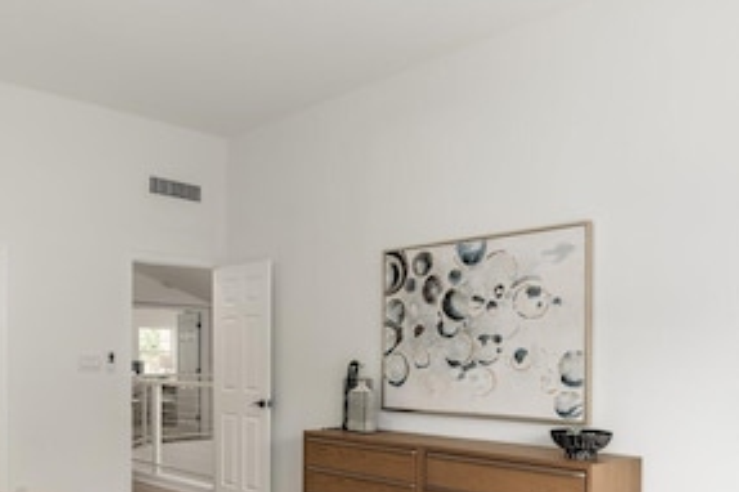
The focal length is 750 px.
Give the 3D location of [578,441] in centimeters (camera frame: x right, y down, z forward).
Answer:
(95, 89, 321)

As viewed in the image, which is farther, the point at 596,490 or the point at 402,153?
the point at 402,153

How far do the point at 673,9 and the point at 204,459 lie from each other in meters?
5.79

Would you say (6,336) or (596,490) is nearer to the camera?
(596,490)

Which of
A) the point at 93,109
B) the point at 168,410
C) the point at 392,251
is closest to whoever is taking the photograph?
the point at 392,251

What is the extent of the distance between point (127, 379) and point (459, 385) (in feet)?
8.44

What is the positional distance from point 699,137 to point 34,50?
3.66m

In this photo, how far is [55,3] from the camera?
4.07m

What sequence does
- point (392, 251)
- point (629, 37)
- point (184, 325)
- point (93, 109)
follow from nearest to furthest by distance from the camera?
point (629, 37) < point (392, 251) < point (93, 109) < point (184, 325)

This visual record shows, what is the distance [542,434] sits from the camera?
12.3ft

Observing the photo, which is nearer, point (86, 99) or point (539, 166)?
point (539, 166)

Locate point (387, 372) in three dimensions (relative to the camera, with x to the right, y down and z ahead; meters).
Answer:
(0.12, 0.81, 4.67)

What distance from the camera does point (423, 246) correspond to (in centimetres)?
451

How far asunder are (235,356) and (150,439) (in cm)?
273

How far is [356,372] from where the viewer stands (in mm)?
4716

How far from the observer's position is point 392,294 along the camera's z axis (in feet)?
15.3

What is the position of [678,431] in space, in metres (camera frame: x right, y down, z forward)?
(1.41, 0.84, 3.21)

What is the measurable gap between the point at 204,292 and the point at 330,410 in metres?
4.84

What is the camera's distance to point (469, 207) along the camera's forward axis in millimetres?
4291

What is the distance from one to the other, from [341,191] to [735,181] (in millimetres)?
2663

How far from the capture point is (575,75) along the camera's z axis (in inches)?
152

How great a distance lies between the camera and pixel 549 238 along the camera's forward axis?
3.83m

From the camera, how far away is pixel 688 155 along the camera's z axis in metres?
3.35
